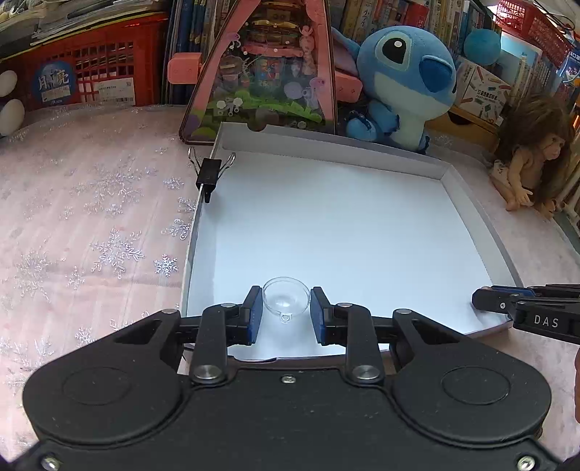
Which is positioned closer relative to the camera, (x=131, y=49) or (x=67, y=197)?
(x=67, y=197)

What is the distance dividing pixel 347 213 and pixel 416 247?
75 millimetres

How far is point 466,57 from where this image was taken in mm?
336

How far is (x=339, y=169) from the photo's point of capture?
293 mm

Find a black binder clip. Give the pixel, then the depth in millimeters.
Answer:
(209, 171), 197 millimeters

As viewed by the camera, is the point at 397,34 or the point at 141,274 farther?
the point at 397,34

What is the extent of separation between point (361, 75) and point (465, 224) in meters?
0.22

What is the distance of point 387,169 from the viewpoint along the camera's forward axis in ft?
1.02

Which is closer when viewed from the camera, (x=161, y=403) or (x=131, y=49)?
(x=161, y=403)

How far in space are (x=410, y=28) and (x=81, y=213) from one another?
39.7cm

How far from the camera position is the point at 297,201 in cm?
24.4

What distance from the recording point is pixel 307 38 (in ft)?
0.73

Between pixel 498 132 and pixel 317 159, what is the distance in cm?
41.6

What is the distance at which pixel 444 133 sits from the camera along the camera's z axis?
0.40m

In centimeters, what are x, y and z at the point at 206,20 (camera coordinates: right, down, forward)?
(-10.5, -26.4, 25.6)

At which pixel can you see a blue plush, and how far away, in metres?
(402,83), 0.250 metres

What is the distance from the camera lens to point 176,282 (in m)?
0.17

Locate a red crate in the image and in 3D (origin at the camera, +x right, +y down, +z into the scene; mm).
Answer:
(91,72), at (-276, -218, 255)

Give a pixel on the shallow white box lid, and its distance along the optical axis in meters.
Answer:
(326,225), 0.232 meters

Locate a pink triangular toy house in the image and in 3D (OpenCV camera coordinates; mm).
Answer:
(268, 68), at (-20, -166, 247)

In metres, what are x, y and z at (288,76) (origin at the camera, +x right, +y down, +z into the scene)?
(0.000, -0.160, 0.253)

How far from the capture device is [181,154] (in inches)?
10.16
